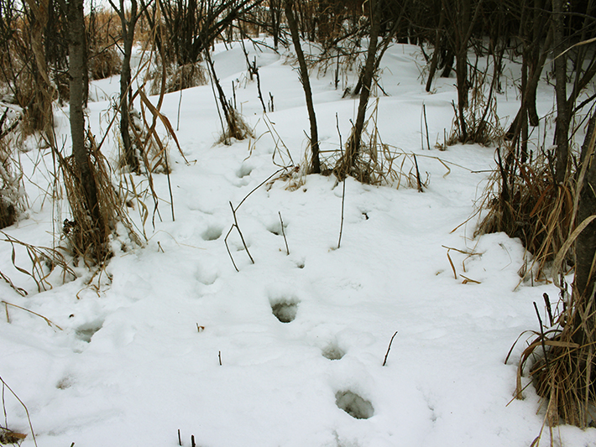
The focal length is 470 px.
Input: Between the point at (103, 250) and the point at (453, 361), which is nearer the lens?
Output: the point at (453, 361)
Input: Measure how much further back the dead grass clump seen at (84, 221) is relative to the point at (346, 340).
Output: ~41 cm
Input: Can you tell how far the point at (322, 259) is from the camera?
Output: ~226 cm
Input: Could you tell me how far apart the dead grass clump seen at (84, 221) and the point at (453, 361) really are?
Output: ~170 cm
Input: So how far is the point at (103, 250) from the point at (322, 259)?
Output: ~106 cm
